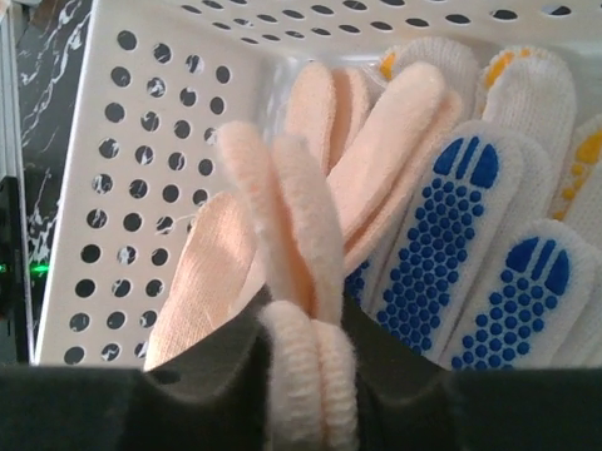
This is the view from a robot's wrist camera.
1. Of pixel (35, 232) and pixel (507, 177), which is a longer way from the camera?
It would be pixel (35, 232).
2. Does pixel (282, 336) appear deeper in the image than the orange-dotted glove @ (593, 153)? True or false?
false
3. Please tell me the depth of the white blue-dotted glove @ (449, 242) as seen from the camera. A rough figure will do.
That's 14 cm.
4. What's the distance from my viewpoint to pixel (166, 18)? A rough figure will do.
Approximately 21 cm.
